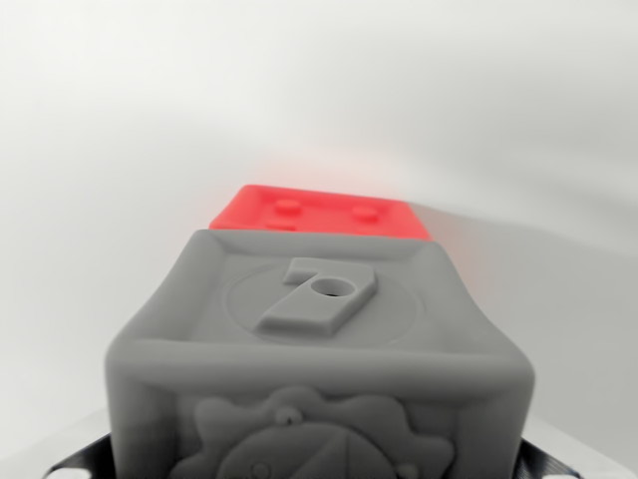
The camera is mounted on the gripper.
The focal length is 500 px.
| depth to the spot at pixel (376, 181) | 16 cm |
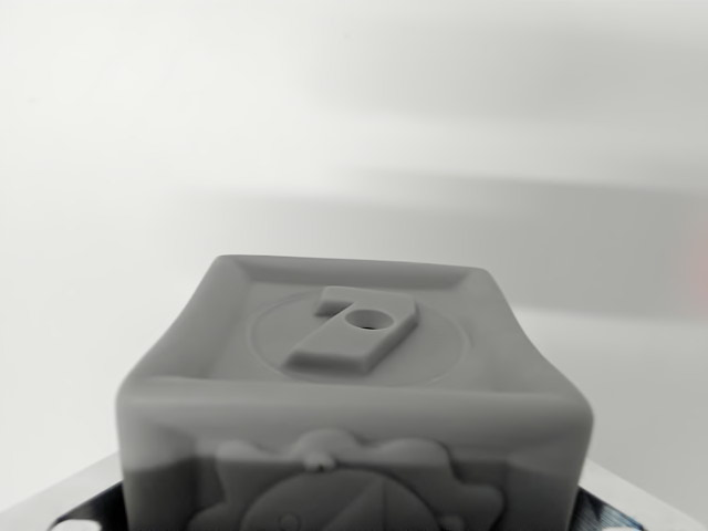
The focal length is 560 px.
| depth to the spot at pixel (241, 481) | 7 cm |
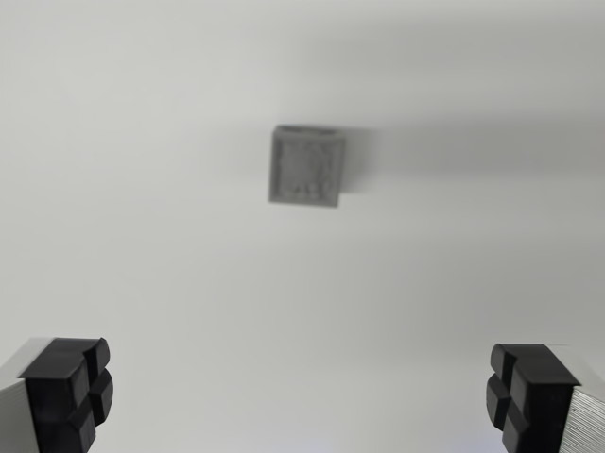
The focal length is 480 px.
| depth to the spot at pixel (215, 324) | 45 cm |
